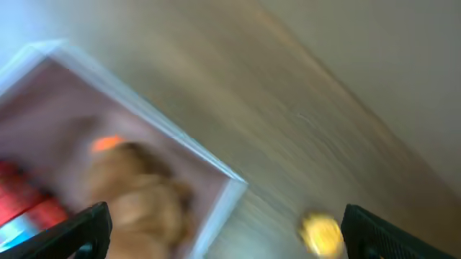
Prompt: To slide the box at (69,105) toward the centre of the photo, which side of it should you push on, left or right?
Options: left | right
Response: left

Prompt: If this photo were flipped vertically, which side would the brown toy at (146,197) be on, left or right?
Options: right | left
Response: left

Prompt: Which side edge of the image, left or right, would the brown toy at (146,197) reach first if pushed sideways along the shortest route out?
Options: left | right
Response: left

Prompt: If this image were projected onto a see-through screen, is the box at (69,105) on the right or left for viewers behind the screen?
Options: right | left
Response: right

